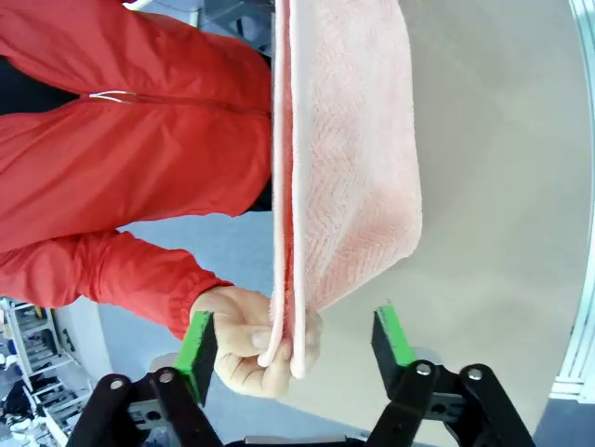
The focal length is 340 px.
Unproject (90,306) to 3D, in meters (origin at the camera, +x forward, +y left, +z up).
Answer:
(3.045, 2.178, -0.825)

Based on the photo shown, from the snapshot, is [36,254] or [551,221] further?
[551,221]

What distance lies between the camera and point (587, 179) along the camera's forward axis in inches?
15.36

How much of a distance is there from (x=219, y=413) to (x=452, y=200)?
2414 millimetres

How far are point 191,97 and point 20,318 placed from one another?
16.969 ft

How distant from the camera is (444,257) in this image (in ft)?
1.747

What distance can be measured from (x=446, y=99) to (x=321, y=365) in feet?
1.887

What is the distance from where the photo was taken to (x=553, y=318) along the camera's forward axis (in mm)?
441

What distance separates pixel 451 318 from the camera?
0.537m

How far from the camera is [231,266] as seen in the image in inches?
76.48

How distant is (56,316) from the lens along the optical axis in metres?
3.802

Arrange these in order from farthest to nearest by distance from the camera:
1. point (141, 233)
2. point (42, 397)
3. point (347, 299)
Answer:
point (42, 397) > point (141, 233) > point (347, 299)

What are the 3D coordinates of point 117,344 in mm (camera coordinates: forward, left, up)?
(2890, 1775, -1142)

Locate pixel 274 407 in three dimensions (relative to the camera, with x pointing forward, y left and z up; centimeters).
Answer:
(196.5, 14.2, -114.9)

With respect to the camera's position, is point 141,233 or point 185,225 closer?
point 185,225

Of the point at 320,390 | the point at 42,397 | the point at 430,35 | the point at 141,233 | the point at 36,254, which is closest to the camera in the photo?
the point at 36,254

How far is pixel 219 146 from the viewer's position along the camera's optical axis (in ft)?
1.849

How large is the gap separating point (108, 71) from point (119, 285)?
0.295m

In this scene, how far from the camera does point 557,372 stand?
0.438 metres

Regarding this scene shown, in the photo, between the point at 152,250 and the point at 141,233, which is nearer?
the point at 152,250

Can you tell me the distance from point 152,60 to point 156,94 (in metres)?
0.053

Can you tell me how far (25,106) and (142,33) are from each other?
0.652 ft

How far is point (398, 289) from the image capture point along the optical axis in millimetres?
581
